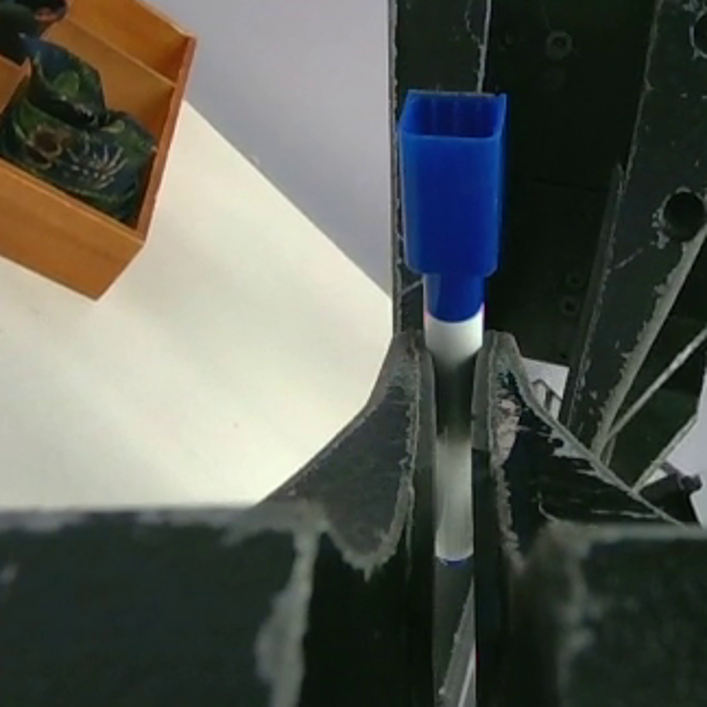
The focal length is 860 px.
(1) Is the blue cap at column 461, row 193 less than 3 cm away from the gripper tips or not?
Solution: No.
